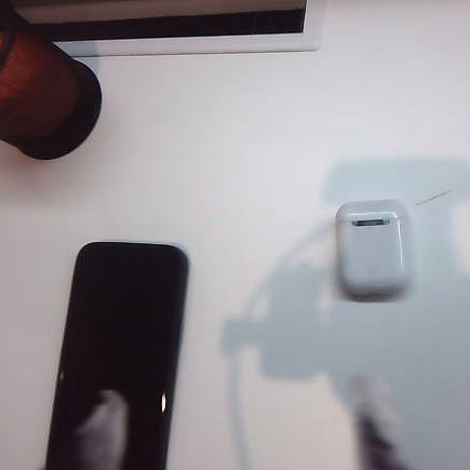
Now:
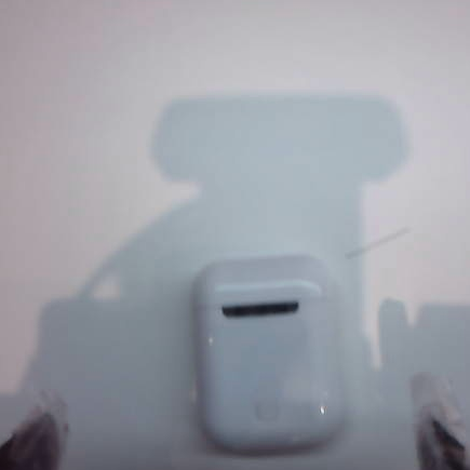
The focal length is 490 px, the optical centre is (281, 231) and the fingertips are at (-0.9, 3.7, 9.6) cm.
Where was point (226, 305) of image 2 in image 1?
[352, 220]
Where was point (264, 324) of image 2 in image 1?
[371, 229]
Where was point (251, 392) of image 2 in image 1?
[365, 260]
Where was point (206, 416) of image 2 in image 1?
[343, 273]
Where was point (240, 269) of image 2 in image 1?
[359, 205]
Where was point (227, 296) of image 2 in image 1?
[353, 216]
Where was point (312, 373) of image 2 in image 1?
[395, 251]
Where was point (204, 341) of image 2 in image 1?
[341, 237]
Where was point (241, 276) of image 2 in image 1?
[360, 207]
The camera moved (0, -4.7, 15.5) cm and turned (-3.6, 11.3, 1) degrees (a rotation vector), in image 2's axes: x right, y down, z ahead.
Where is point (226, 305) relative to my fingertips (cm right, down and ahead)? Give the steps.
Same point in image 1: (352, 220)
Lens distortion: small
Without the rotation = (352, 220) rotated by (3.6, -11.3, -1) degrees = (254, 189)
Shift in y = 189 - 305 = -116 px
Pixels from centre = 189 - 231 = -42 px
Depth = (focal length * move down - pixels from centre * move ahead) / shift = (490 * (-4.7) - (-42) * 15.5) / (-116) = (-2303 - (-651)) / (-116) = -1652 / (-116) = 14.2 cm
Right of the camera = (x - centre x) * depth / focal length = (226 - 281) * 14.2 / 490 = -1.6 cm
Down from the camera = (y - centre y) * depth / focal length = (305 - 231) * 14.2 / 490 = 2.1 cm
Offset = (right, down, depth) - fingertips = (-1.6, 2.1, 14.2) - (-0.9, 3.7, 9.6) = (-0.7, -1.6, 4.6) cm
Would closing now pinch that exact spot? no
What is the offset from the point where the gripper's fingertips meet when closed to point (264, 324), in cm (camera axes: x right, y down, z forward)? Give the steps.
Same point in image 1: (371, 229)
Lens distortion: small
Without the rotation = (371, 229) rotated by (3.6, -11.3, -1) degrees = (273, 198)
Shift in y = 198 - 324 = -126 px
Pixels from centre = 198 - 231 = -33 px
Depth = (focal length * move down - pixels from centre * move ahead) / shift = (490 * (-4.7) - (-33) * 15.5) / (-126) = (-2303 - (-511.5)) / (-126) = -1791.5 / (-126) = 14.2 cm
Right of the camera = (x - centre x) * depth / focal length = (264 - 281) * 14.2 / 490 = -0.5 cm
Down from the camera = (y - centre y) * depth / focal length = (324 - 231) * 14.2 / 490 = 2.7 cm
Offset = (right, down, depth) - fingertips = (-0.5, 2.7, 14.2) - (-0.9, 3.7, 9.6) = (0.4, -1.0, 4.6) cm
Would closing now pinch that exact spot? no
